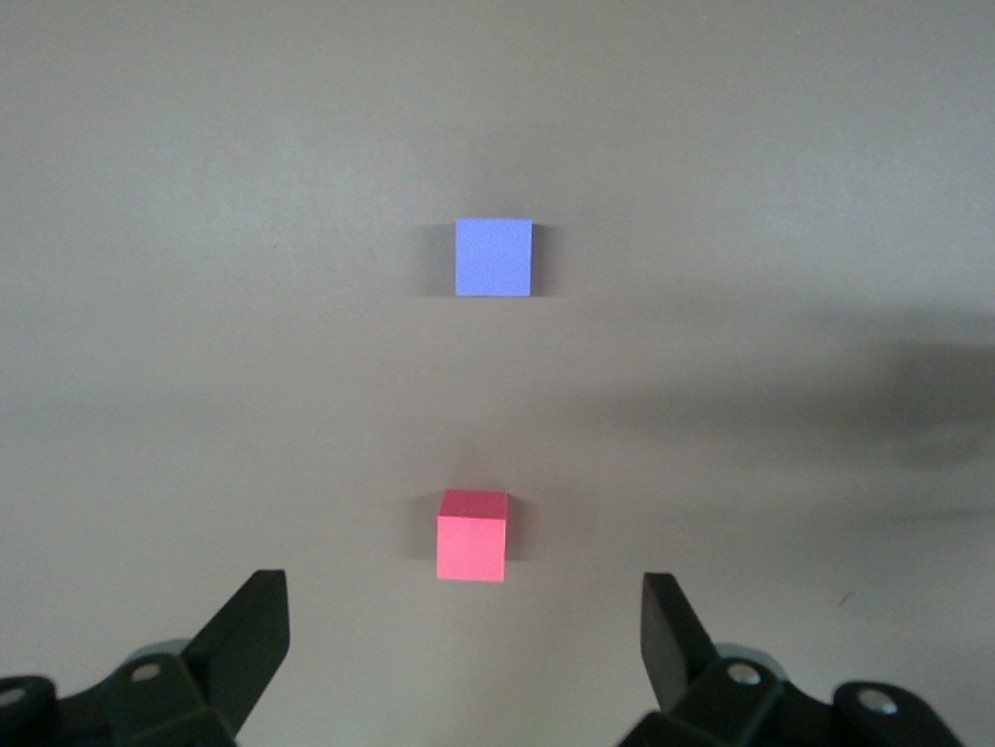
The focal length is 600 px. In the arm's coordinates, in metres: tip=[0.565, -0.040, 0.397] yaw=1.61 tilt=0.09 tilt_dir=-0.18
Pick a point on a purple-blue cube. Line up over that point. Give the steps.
Purple-blue cube: at (492, 245)
Going straight down, the gripper lands at: (500, 370)
Error right in the picture ~ -0.003 m
Error up in the picture ~ 0.111 m
Picture right, in the arm's axes = (cos(yaw), sin(yaw)) = (cos(1.61), sin(1.61)) = (-0.039, 0.999)
Picture up, in the arm's axes = (-sin(yaw), cos(yaw)) = (-0.999, -0.039)
Move = error right * picture right + error up * picture up = -0.003 * (-0.039, 0.999) + 0.111 * (-0.999, -0.039) = (-0.111, -0.007) m
Target = tip + move = (0.565, -0.040) + (-0.111, -0.007) = (0.454, -0.047) m
Length of the move = sqrt((-0.111)**2 + (-0.007)**2) = 0.111 m
Lined up already (within 0.02 m)? 0.111 >= 0.02, so no
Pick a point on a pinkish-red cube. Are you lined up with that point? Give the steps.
Pinkish-red cube: at (471, 525)
Going straight down, the gripper lands at: (500, 370)
Error right in the picture ~ -0.026 m
Error up in the picture ~ -0.132 m
Picture right, in the arm's axes = (cos(yaw), sin(yaw)) = (cos(1.61), sin(1.61)) = (-0.039, 0.999)
Picture up, in the arm's axes = (-sin(yaw), cos(yaw)) = (-0.999, -0.039)
Move = error right * picture right + error up * picture up = -0.026 * (-0.039, 0.999) + (-0.132) * (-0.999, -0.039) = (0.133, -0.021) m
Target = tip + move = (0.565, -0.040) + (0.133, -0.021) = (0.698, -0.061) m
Length of the move = sqrt(0.133**2 + (-0.021)**2) = 0.135 m
Lined up (within 0.02 m)? 0.135 >= 0.02, so no
